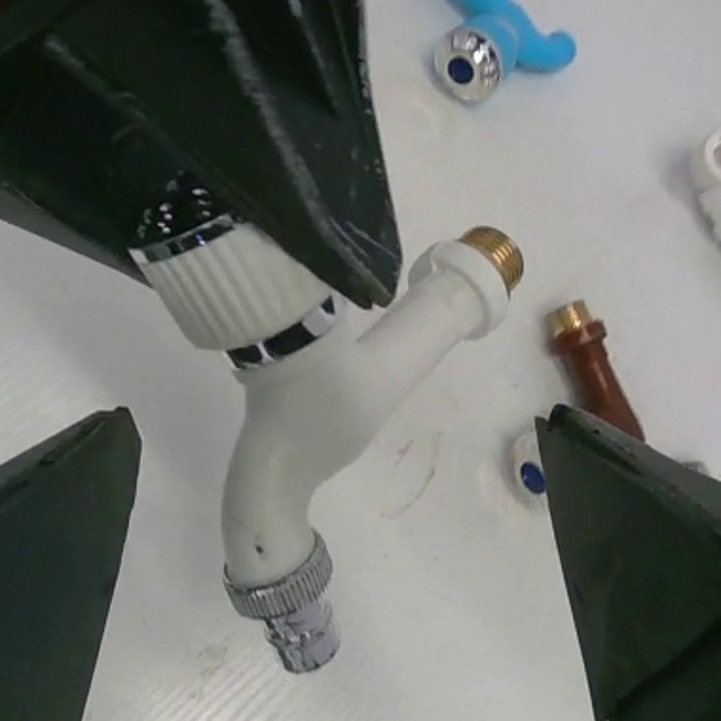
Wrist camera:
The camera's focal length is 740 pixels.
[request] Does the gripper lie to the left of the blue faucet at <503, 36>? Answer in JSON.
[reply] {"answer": true}
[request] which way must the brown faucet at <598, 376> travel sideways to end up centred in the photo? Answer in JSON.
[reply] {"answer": "left"}
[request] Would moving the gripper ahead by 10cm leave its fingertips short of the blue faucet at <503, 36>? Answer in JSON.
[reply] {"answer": true}
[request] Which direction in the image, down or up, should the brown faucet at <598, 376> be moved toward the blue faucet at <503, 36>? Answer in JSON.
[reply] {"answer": "up"}
